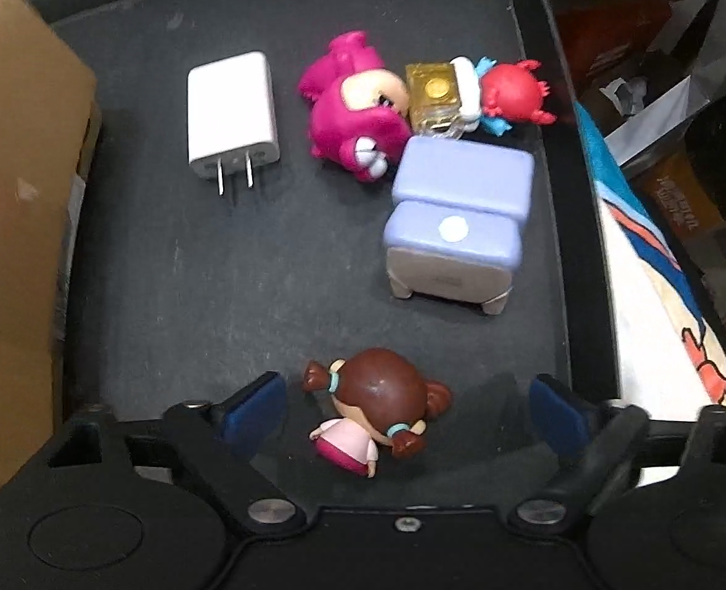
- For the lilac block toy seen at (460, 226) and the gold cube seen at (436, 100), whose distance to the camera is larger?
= gold cube
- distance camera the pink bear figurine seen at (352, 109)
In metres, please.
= 0.156
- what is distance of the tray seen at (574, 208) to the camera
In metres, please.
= 0.163
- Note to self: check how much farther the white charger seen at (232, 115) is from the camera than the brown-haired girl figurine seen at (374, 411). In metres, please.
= 0.029
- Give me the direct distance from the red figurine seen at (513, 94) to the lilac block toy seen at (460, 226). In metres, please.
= 0.074
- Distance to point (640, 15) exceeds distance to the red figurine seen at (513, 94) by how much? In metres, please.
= 0.233
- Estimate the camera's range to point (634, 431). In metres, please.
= 0.074
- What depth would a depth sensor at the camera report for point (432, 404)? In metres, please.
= 0.157
